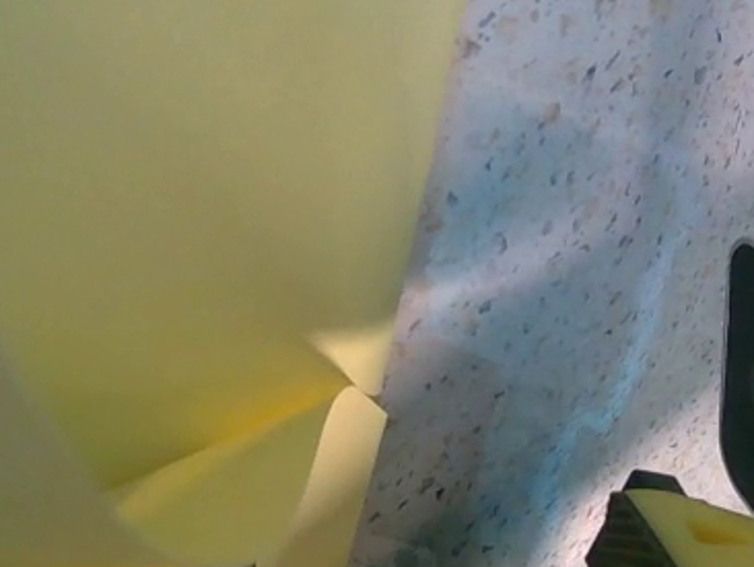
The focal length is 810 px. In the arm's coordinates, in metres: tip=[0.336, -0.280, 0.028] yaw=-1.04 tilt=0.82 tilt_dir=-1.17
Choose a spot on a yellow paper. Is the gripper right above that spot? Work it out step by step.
Yellow paper: pixel (101, 71)
Going straight down, the gripper lands at: (341, 454)
Offset right in the image ~ -0.019 m
Offset up in the image ~ 0.057 m
Image right, in the arm's axes = (cos(yaw), sin(yaw)) = (cos(-1.04), sin(-1.04)) = (0.506, -0.862)
Image up, in the arm's axes = (-sin(yaw), cos(yaw)) = (0.862, 0.506)
Move = offset right * image right + offset up * image up = -0.019 * (0.506, -0.862) + 0.057 * (0.862, 0.506) = (0.040, 0.045) m
Goal = tip + move = (0.336, -0.280) + (0.040, 0.045) = (0.376, -0.235) m
Distance to move = sqrt(0.040**2 + 0.045**2) = 0.060 m
Lined up (within 0.02 m)? 0.060 >= 0.02, so no
